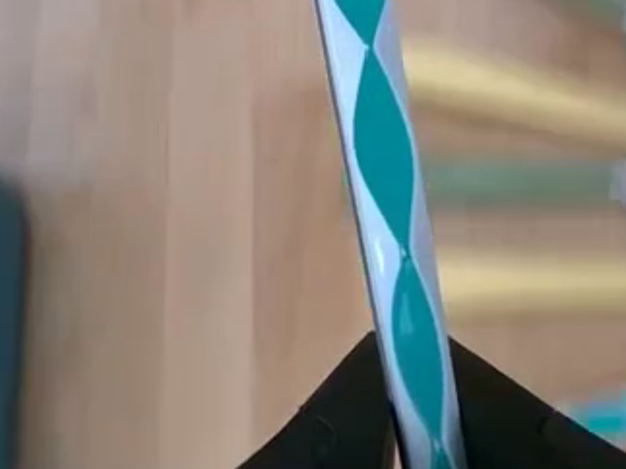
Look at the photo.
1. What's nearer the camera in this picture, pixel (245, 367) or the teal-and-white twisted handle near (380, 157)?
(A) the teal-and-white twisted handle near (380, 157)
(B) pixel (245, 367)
(A) the teal-and-white twisted handle near (380, 157)
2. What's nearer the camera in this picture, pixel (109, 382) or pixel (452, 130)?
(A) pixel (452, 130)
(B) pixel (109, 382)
(A) pixel (452, 130)
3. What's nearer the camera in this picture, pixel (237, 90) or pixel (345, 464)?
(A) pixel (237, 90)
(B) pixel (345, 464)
(B) pixel (345, 464)
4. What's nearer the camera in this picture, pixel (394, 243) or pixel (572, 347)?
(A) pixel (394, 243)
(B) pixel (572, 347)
(A) pixel (394, 243)
